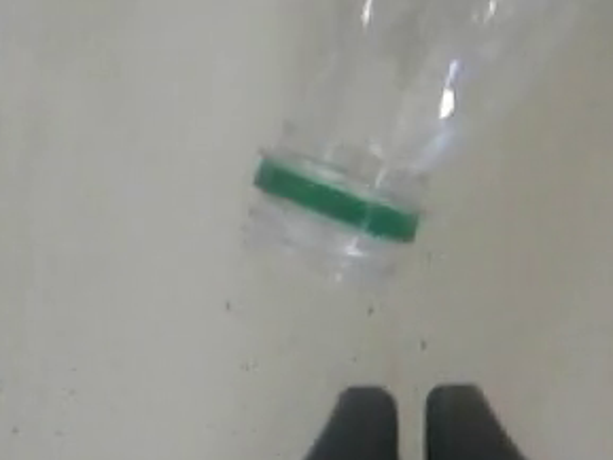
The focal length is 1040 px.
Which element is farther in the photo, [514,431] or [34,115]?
[34,115]

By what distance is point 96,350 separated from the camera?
0.759ft

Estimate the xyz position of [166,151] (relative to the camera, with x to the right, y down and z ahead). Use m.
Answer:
(-0.030, -0.017, 0.230)

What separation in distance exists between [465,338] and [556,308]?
2.0 cm

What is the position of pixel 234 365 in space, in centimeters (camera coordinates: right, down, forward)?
(-1.5, 2.9, 22.5)

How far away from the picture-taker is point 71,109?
23.5 cm

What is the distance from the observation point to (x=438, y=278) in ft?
0.71

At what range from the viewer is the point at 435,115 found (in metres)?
0.22

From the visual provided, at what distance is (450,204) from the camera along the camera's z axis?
216mm

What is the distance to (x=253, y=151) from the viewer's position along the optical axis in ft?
0.74

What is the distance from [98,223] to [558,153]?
0.327ft

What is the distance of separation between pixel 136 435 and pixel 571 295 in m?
0.10

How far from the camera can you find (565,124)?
0.21 meters

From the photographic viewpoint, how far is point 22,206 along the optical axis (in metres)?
0.24

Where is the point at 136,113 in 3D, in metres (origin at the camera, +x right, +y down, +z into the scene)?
(-0.036, -0.025, 0.232)

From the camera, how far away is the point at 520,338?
0.21 metres

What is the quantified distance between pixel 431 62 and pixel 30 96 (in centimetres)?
8.8

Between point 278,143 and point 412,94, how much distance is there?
30 millimetres

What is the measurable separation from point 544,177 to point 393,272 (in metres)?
0.04
